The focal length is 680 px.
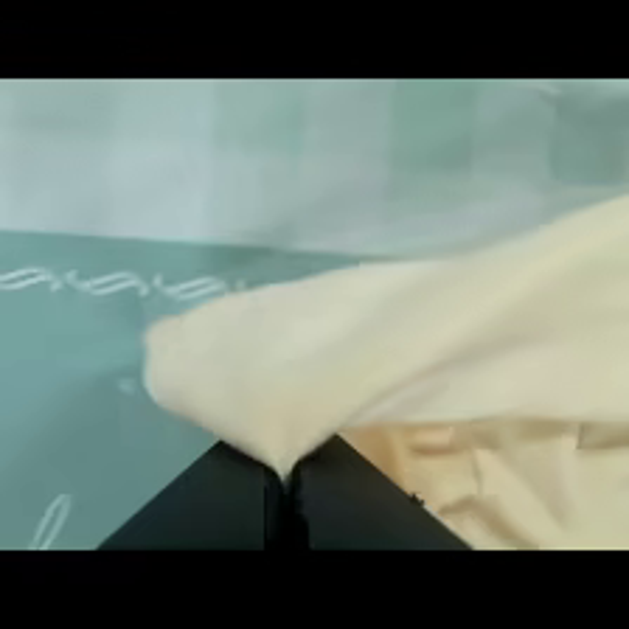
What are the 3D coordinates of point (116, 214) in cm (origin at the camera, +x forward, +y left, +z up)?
(27.4, 7.2, 4.5)

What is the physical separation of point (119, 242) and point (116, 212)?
1.3 cm

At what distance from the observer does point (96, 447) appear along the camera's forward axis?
0.915ft

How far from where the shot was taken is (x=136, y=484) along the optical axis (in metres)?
0.283

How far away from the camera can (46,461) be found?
27.4 cm

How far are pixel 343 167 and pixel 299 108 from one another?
1.23 inches

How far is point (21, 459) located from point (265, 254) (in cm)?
13.1

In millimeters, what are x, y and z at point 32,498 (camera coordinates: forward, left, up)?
(274, 106, -71)

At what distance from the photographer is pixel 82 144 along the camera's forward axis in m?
0.268

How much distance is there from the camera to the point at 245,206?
285mm

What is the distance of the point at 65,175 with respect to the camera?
0.268 meters

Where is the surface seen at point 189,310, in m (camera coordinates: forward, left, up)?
(0.283, 0.043, 0.006)

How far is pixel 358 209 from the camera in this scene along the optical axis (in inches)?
11.63

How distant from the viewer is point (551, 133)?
1.019 feet

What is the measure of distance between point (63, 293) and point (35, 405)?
0.047 metres

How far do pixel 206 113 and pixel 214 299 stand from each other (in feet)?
0.255

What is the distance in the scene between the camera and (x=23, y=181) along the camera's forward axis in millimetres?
265

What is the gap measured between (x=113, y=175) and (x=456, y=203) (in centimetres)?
15.0
